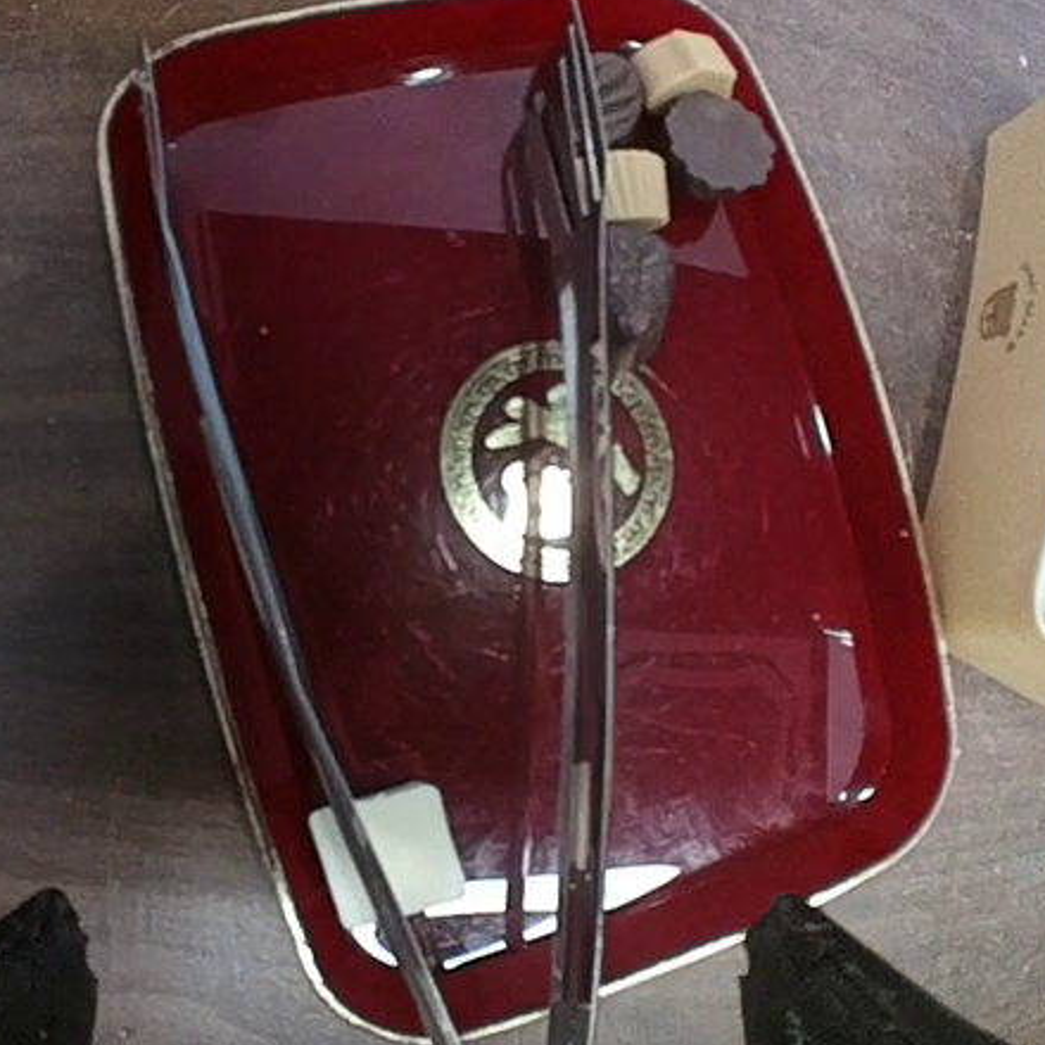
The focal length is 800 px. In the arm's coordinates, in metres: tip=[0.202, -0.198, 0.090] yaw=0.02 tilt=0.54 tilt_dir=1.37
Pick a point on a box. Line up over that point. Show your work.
Box: at (993, 495)
Spot straight below the gripper: (380, 829)
Offset right in the image ≈ 0.154 m
Offset up in the image ≈ 0.070 m
Image right, in the arm's axes = (cos(yaw), sin(yaw)) = (cos(0.02), sin(0.02)) = (1.000, 0.020)
Image up, in the arm's axes = (-sin(yaw), cos(yaw)) = (-0.020, 1.000)
Move = offset right × image right + offset up × image up = 0.154 × (1.000, 0.020) + 0.070 × (-0.020, 1.000) = (0.153, 0.073) m
Target = tip + move = (0.202, -0.198) + (0.153, 0.073) = (0.355, -0.125) m
Distance to move = √(0.153² + 0.073²) = 0.170 m
Lined up before the move (within 0.02 m)? 0.170 ≥ 0.02, so no
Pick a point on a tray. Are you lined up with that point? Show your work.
Tray: at (376, 312)
Spot straight below the gripper: (380, 829)
Offset right in the image ≈ 0.000 m
Offset up in the image ≈ 0.112 m
Image right, in the arm's axes = (cos(yaw), sin(yaw)) = (cos(0.02), sin(0.02)) = (1.000, 0.020)
Image up, in the arm's axes = (-sin(yaw), cos(yaw)) = (-0.020, 1.000)
Move = offset right × image right + offset up × image up = 0.000 × (1.000, 0.020) + 0.112 × (-0.020, 1.000) = (-0.002, 0.112) m
Target = tip + move = (0.202, -0.198) + (-0.002, 0.112) = (0.200, -0.086) m
Distance to move = √((-0.002)² + 0.112²) = 0.112 m
Lined up (within 0.02 m)? 0.112 ≥ 0.02, so no
